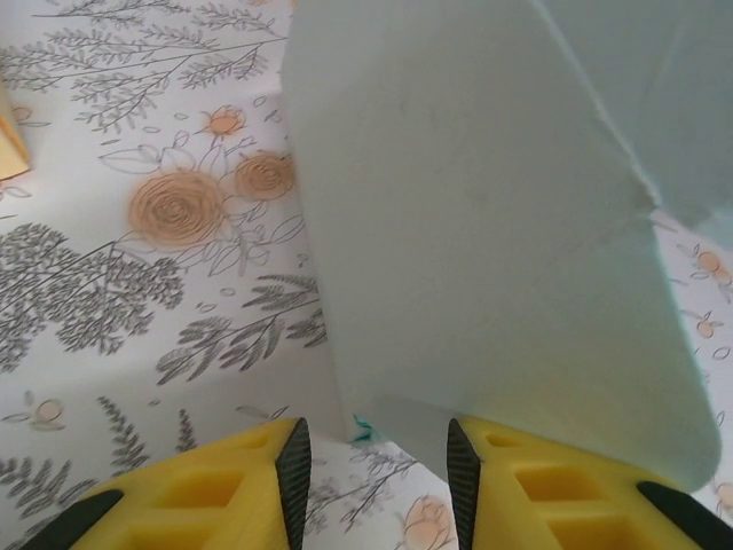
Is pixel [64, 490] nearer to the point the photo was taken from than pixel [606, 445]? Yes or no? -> No.
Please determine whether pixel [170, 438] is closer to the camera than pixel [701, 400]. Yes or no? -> No.
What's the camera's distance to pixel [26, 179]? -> 189 mm.
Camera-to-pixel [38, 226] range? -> 180 mm.
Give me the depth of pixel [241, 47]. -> 246 mm.
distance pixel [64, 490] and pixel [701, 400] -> 173 mm.
